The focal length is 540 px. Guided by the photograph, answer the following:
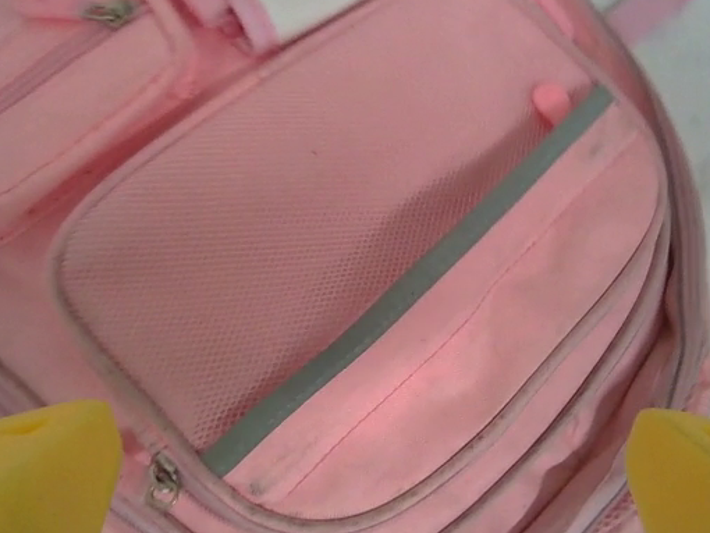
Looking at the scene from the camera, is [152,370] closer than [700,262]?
Yes

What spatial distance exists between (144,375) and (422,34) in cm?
16.3

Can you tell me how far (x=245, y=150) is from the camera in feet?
0.61

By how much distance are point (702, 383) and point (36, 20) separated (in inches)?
12.12

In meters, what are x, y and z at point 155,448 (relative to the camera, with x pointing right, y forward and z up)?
(-0.059, 0.162, -0.054)

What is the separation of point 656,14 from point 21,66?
374mm

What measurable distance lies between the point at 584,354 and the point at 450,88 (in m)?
0.12

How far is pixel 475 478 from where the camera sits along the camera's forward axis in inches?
7.74

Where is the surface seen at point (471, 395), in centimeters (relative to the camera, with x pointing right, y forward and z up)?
(3.9, 18.0, -4.3)

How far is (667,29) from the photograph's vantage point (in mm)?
355

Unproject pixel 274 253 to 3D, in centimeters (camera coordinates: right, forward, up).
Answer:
(-2.6, 18.0, 0.4)

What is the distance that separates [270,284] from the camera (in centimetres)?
17.7

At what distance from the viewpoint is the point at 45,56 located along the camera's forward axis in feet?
0.62

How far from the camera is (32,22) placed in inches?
7.66

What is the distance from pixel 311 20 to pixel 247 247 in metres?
0.10

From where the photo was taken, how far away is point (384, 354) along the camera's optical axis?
174 millimetres

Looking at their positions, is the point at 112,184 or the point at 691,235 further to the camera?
the point at 691,235

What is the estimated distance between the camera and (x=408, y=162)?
7.77 inches

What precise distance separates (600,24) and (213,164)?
0.24 meters

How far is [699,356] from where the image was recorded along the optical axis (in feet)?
0.76

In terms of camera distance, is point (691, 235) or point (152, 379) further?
point (691, 235)
